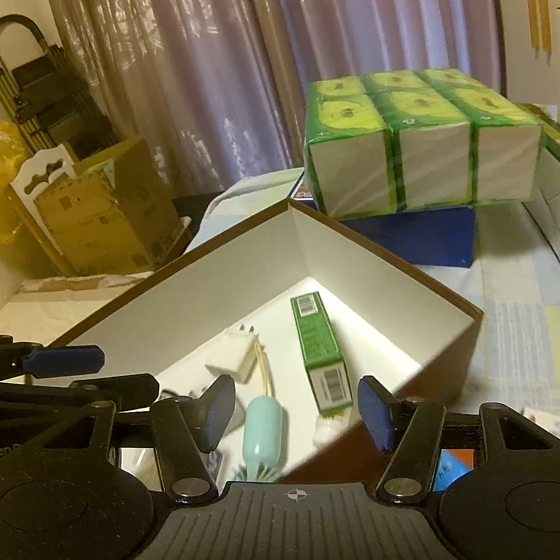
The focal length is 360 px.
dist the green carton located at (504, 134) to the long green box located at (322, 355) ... 0.27 m
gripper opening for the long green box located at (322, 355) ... 0.03 m
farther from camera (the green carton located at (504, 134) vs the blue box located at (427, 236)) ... the blue box
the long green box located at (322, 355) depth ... 0.26 m
